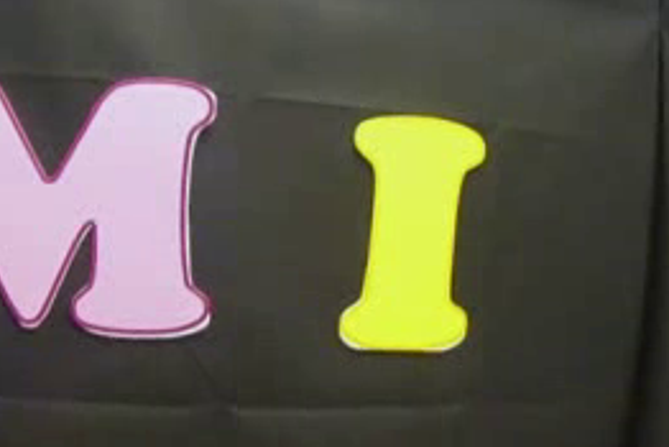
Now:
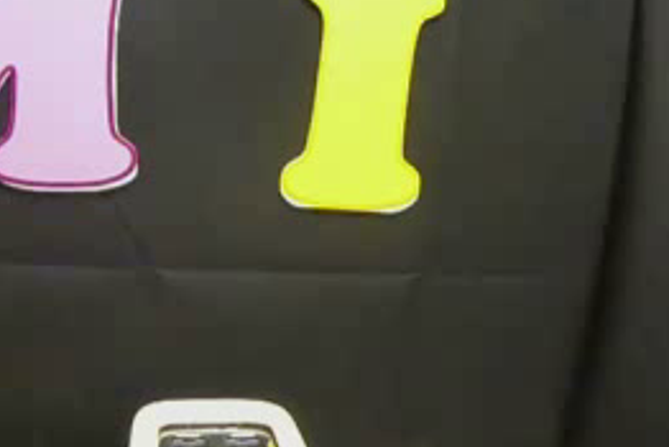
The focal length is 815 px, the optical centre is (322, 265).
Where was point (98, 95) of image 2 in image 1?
[172, 249]
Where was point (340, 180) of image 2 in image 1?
[395, 322]
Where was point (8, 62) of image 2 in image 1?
[89, 217]
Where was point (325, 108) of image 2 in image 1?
[379, 256]
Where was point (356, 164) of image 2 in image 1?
[408, 308]
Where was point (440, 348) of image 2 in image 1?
out of view
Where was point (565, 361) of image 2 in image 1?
out of view
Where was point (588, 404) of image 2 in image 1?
out of view
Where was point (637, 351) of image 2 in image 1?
out of view
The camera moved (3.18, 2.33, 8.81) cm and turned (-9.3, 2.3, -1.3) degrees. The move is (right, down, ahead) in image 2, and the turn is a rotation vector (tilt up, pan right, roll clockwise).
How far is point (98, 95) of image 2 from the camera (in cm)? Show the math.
In image 1: (172, 249)
Lens distortion: too large to triangulate
Depth by eye ~ 87.4 cm
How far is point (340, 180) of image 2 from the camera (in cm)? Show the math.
In image 1: (395, 322)
Lens distortion: too large to triangulate
Depth by eye ~ 98.9 cm
